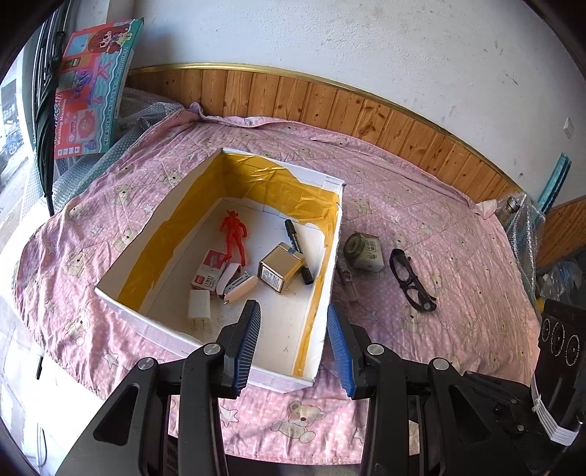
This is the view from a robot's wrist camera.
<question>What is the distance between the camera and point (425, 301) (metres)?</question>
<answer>0.344 m</answer>
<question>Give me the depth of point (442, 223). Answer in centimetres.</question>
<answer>57.4 cm</answer>
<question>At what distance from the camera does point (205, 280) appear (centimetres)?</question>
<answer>30.4 cm</answer>
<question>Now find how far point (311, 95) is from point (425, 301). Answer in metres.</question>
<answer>0.654 m</answer>
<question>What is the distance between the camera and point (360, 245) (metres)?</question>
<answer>0.385 m</answer>
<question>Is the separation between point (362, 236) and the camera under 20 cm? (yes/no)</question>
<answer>no</answer>
